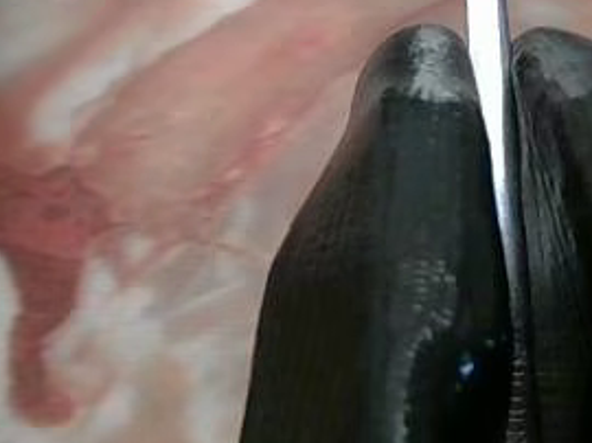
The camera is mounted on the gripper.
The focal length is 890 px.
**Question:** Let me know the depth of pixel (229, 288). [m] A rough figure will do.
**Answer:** 0.15 m

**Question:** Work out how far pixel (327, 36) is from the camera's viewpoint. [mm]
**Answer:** 181 mm

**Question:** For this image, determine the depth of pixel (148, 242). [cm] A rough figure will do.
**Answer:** 16 cm

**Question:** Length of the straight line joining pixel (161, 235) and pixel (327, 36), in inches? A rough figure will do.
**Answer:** 2 in

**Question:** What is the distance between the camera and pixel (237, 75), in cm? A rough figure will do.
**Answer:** 18 cm

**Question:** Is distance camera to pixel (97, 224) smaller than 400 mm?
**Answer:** yes

